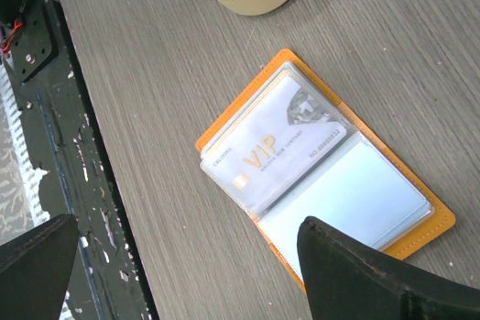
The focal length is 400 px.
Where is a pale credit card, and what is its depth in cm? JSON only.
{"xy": [287, 130], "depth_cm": 26.4}
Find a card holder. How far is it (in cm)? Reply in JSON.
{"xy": [298, 160], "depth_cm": 26.5}
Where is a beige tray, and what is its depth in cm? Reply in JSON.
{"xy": [257, 1], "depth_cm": 27.3}
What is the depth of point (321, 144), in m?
0.26
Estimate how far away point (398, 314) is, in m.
0.08
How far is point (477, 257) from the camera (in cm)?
22.0
